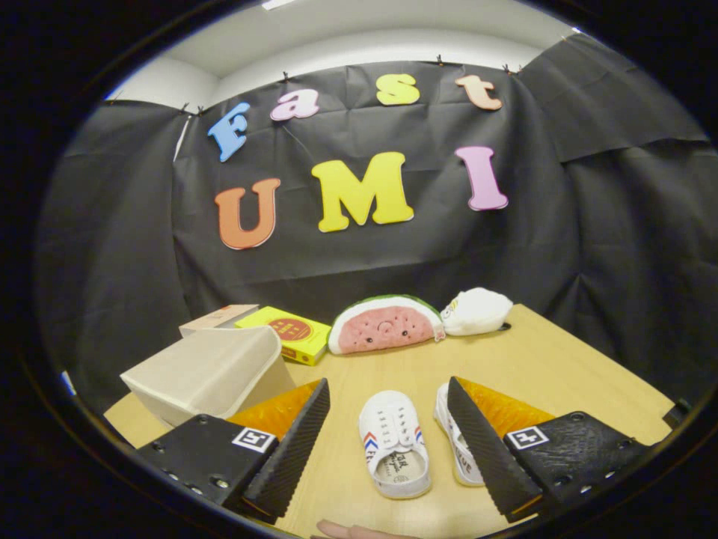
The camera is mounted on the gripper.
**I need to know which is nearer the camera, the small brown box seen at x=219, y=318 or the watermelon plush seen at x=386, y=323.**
That would be the watermelon plush.

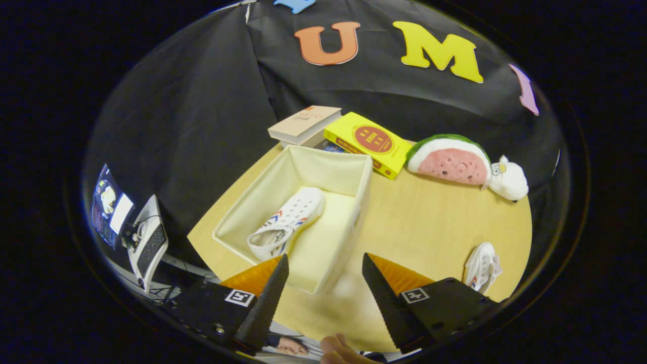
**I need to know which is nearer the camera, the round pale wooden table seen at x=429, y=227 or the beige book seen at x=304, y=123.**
That would be the round pale wooden table.

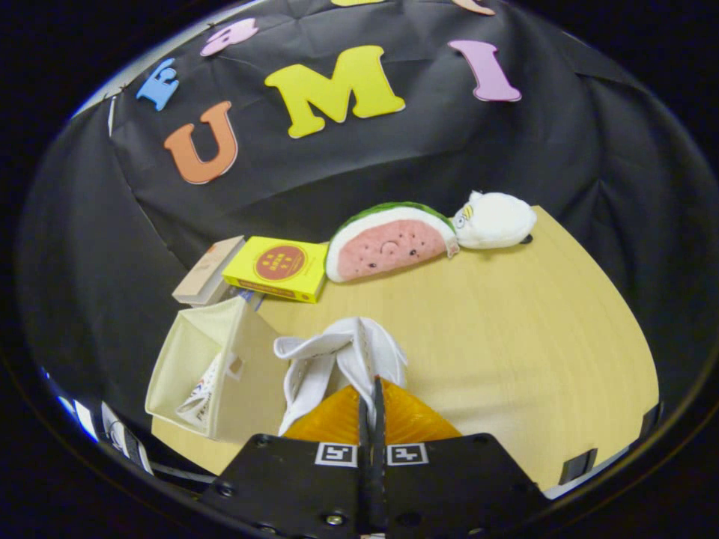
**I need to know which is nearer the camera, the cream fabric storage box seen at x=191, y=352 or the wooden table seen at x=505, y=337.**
That would be the wooden table.

